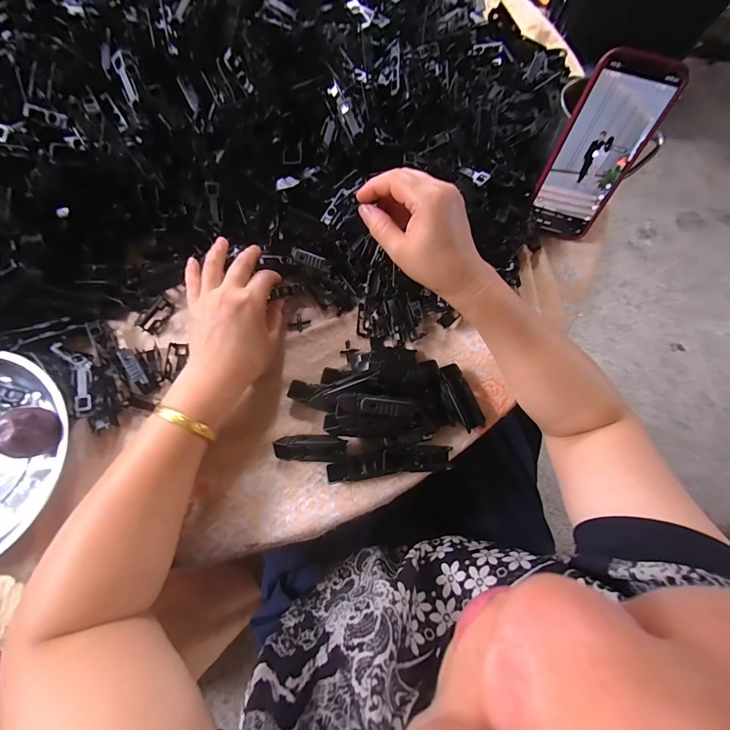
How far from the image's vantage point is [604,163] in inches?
13.46

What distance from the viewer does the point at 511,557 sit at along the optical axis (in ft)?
0.905

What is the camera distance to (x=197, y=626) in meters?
0.770

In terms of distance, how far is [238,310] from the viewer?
283mm

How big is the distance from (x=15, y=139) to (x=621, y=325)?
1.522m

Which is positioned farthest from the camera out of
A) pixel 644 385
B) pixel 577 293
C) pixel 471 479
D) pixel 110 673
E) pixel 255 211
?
pixel 644 385

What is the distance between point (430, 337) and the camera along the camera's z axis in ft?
1.193

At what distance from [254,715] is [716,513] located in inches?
61.84

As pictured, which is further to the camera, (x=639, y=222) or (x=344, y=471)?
(x=639, y=222)

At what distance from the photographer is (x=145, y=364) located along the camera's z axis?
336mm

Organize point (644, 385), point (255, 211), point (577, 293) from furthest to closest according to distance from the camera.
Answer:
point (644, 385) > point (577, 293) > point (255, 211)

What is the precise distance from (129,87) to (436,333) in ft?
1.198

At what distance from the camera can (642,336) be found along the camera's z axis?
1204mm

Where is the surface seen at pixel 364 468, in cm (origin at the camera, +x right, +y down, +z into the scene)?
(0.0, 9.7, 31.5)

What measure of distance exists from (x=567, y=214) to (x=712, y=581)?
35.5 centimetres

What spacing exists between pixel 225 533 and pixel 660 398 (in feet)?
4.775

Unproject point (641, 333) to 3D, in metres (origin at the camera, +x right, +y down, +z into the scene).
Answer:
(0.982, -0.113, 1.202)

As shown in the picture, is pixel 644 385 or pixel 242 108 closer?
pixel 242 108

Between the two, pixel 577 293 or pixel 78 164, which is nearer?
pixel 78 164

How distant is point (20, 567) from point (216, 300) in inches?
10.70

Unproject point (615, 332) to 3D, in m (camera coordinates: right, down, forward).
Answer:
(0.889, -0.115, 1.200)

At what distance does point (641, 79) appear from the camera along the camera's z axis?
0.291 meters

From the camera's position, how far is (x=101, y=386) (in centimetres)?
31.1
